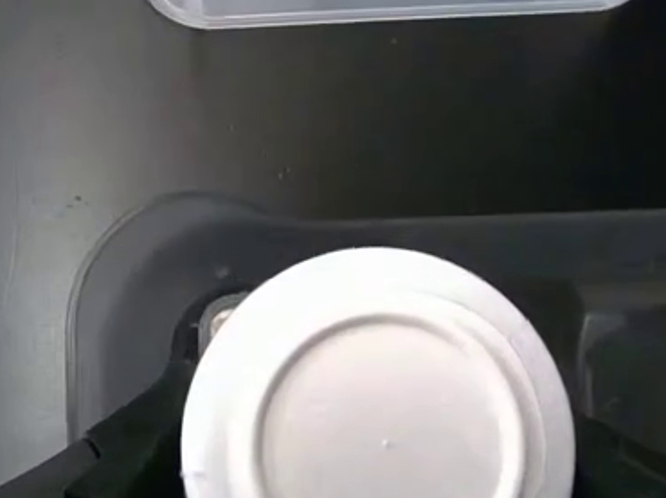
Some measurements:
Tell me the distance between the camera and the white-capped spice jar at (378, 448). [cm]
6.6cm.
